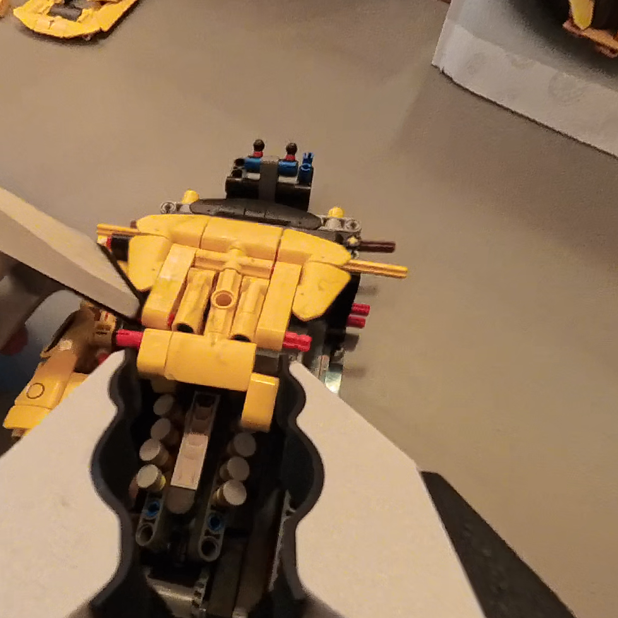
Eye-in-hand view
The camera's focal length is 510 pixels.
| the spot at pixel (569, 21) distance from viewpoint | 30.6 cm |
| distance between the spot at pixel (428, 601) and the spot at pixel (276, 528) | 10.3 cm |
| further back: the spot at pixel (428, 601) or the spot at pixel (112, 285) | the spot at pixel (112, 285) |
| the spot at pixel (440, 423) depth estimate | 21.0 cm |
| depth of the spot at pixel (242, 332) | 14.4 cm |
